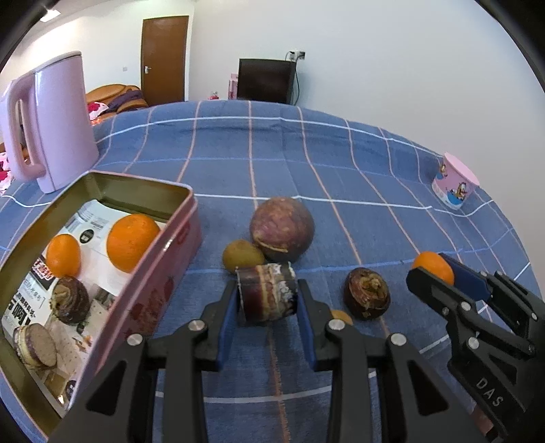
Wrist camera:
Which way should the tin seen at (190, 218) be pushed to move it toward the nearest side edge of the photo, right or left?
Left
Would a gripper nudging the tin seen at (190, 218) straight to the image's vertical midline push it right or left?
Right
